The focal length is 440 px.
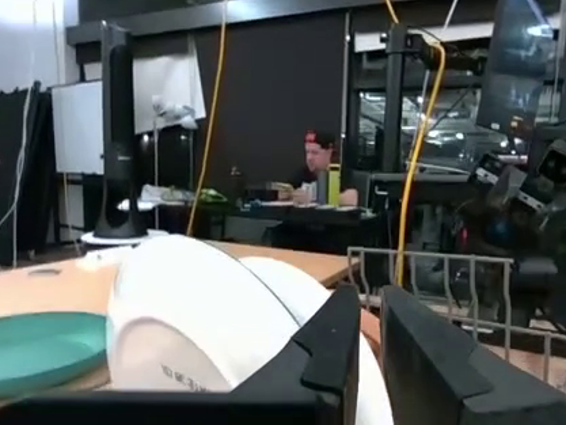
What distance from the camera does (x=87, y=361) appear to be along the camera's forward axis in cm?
53.3

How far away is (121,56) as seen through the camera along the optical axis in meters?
1.87

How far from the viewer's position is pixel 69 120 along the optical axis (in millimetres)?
3530

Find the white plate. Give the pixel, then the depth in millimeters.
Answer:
(193, 318), 210 millimeters

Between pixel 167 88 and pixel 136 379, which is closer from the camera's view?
pixel 136 379

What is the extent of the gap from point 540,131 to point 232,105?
2733 millimetres

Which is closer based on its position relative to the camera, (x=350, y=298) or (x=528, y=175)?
(x=350, y=298)

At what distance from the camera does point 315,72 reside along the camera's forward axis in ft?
9.46

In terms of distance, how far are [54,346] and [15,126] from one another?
3.40 m

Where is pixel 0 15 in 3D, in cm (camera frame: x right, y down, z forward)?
(-228.5, -159.8, 380.1)

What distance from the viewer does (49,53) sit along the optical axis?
4028mm

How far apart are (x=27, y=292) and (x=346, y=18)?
252.3 centimetres

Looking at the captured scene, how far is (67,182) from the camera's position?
3.58 metres

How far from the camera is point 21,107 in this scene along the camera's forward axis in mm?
3500

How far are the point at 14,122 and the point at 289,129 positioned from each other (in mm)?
2132

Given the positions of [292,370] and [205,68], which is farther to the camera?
[205,68]

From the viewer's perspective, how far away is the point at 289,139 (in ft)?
9.66

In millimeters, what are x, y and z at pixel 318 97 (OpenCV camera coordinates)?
(235, -745, 2864)
